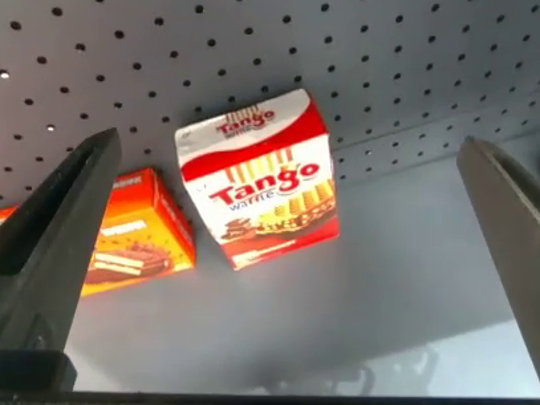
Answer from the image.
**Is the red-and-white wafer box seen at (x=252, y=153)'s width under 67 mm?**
No.

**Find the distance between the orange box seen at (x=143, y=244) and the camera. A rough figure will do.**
I'd estimate 350 mm.

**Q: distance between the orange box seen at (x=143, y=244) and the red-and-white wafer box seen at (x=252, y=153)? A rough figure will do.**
Straight line: 132 mm.

